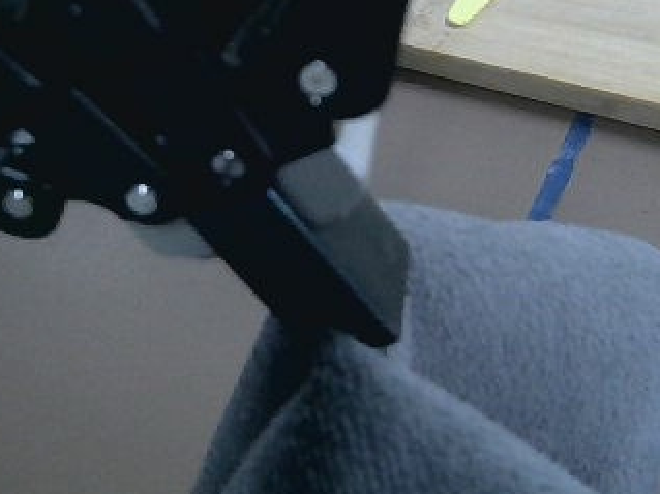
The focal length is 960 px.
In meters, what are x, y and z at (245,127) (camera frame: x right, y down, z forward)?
(-0.011, -0.016, 0.128)

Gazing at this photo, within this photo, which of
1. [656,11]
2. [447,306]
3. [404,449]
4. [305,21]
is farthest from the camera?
[656,11]

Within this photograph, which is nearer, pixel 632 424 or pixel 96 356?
pixel 632 424

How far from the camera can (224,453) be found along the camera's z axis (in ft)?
0.617

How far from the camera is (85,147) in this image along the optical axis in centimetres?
12.8

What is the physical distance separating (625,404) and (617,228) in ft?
0.702

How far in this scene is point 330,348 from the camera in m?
0.171

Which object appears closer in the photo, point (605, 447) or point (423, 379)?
point (423, 379)

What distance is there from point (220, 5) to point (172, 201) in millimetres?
30

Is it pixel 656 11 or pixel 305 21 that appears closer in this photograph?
pixel 305 21

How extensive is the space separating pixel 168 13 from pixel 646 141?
0.352 metres

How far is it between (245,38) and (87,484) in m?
0.305

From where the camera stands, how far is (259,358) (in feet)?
0.602

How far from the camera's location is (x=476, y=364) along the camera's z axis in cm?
19.5

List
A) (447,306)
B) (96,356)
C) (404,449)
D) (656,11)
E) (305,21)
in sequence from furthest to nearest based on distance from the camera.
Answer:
(656,11), (96,356), (447,306), (404,449), (305,21)

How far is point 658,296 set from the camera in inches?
8.36

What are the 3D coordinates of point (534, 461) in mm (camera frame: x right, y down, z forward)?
(35, 37, 168)

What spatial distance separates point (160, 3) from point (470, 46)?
370mm

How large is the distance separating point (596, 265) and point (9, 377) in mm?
300

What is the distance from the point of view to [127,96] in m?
0.122

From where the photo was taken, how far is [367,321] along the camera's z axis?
0.524ft

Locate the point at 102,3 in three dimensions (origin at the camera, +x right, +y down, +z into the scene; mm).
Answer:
(-27, -29, 112)

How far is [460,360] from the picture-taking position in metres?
0.195
